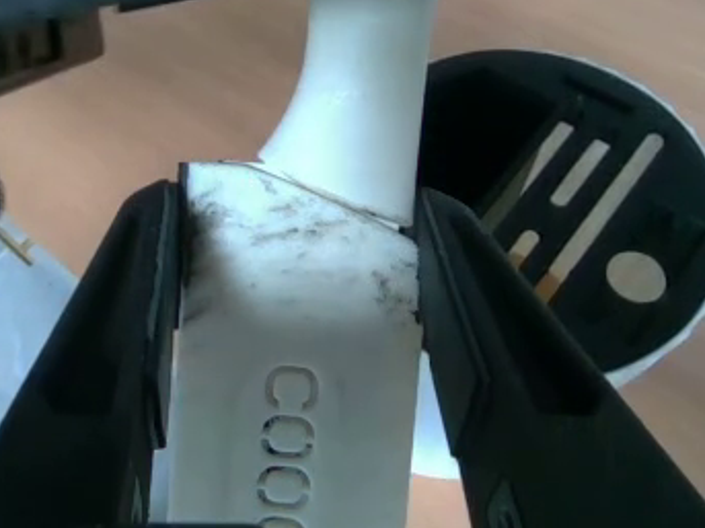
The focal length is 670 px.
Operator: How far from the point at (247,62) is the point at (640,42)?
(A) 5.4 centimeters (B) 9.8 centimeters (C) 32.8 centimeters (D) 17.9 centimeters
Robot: C
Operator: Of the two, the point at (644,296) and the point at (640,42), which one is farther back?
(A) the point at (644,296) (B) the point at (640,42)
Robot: B
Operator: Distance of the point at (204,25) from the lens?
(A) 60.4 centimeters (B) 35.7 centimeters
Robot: A
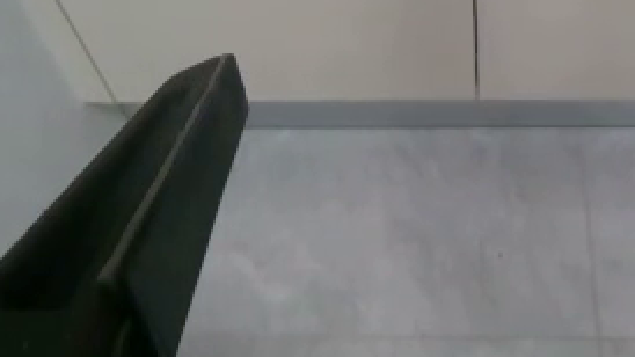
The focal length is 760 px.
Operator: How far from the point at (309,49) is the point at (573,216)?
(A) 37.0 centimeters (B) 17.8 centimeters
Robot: A
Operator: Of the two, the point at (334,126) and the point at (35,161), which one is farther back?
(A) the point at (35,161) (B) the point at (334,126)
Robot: B
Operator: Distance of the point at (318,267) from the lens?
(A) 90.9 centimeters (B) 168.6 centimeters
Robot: A
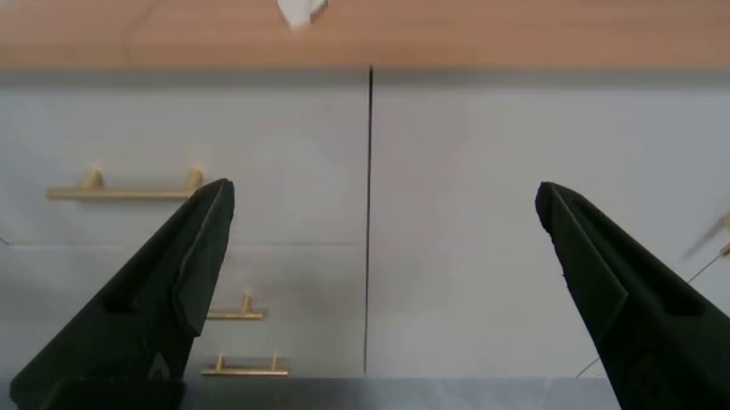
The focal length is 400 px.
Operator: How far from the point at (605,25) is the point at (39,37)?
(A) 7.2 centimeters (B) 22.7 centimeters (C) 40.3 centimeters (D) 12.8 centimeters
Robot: C
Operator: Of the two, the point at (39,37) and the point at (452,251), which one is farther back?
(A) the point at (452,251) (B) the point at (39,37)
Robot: A
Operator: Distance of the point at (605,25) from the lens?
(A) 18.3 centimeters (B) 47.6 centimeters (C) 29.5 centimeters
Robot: C
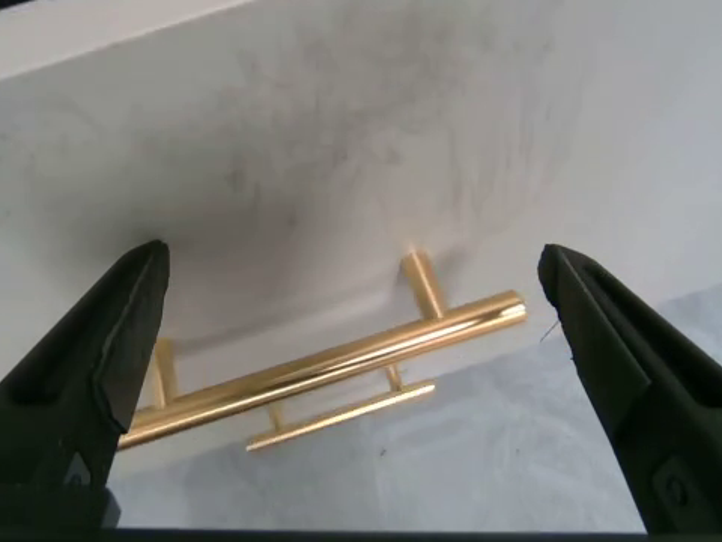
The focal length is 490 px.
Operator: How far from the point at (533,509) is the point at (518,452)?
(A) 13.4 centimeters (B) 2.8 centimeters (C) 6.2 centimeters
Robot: C
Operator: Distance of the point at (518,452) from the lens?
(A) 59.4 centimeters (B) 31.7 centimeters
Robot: A
